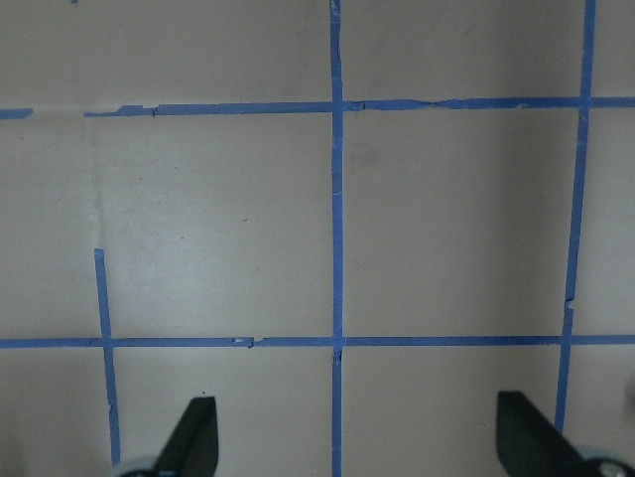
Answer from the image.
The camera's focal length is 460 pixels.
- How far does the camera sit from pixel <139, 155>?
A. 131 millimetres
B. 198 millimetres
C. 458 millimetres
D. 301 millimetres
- C. 458 millimetres
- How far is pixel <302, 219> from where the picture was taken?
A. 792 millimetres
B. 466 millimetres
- B. 466 millimetres
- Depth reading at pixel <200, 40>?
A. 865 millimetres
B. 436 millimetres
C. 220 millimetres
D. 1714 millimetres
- B. 436 millimetres
